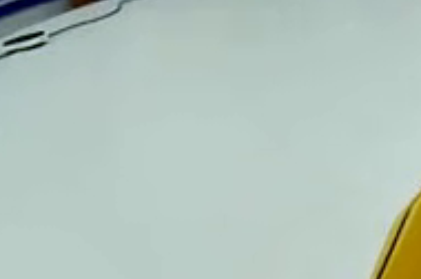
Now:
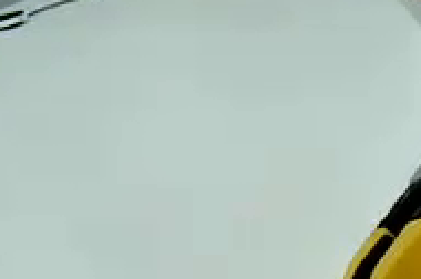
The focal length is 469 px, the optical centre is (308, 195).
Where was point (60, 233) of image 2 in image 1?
[92, 233]
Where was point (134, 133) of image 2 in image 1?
[158, 144]
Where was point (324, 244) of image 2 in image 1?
[336, 239]
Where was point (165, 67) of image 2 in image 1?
[185, 83]
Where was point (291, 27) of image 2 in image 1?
[305, 44]
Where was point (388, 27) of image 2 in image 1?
[398, 42]
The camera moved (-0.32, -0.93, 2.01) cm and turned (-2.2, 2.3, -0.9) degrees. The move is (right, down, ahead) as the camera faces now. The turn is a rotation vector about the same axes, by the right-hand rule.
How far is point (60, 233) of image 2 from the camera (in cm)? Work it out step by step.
Same point in image 1: (92, 233)
Lens distortion: too large to triangulate
Depth: about 21.9 cm
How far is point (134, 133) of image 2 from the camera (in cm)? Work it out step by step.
Same point in image 1: (158, 144)
Lens distortion: too large to triangulate
Depth: about 30.6 cm
